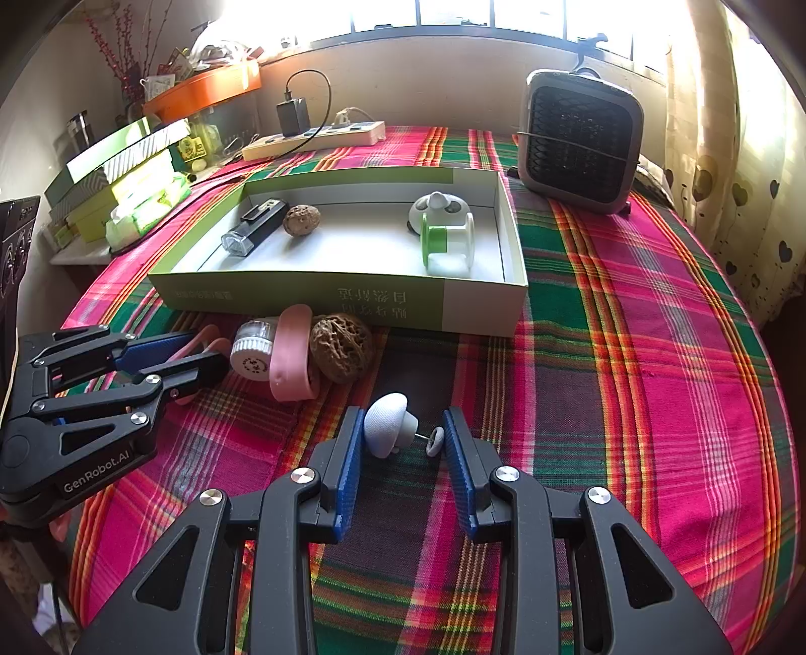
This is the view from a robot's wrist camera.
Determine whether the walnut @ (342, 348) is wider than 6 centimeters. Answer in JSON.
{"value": false}
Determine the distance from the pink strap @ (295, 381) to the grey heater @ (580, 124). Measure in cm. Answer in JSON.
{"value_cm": 28.8}
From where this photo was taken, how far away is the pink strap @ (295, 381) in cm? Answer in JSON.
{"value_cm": 12.4}
